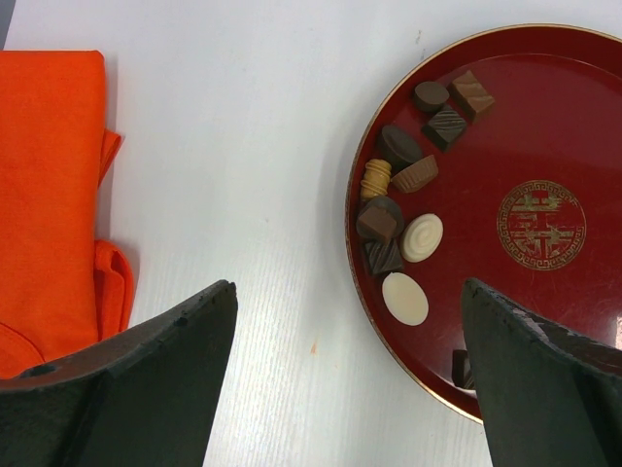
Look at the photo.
Q: If the image were rotated a full 360 degrees, which side would the red plate at (590, 195) be on, left or right?
A: right
Q: If you were moving the orange cloth at (26, 146) instead, would you move it left or right, as the camera sees it, to put it dead centre?
A: right
